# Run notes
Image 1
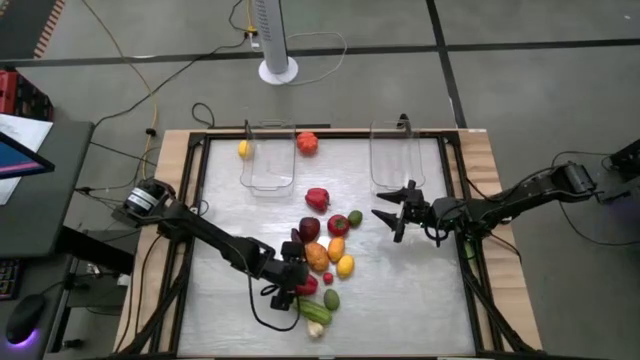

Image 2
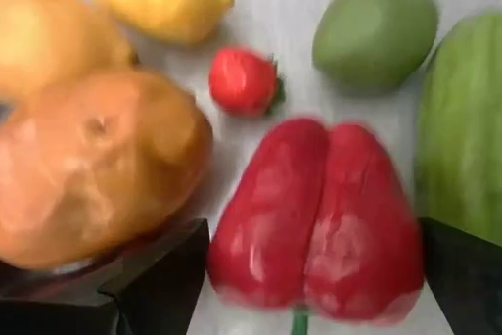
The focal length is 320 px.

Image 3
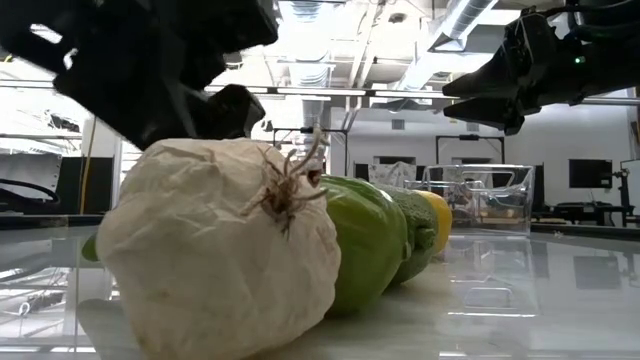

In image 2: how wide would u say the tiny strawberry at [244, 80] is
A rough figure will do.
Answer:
3 centimetres
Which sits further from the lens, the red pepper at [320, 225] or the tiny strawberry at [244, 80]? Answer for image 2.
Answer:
the tiny strawberry
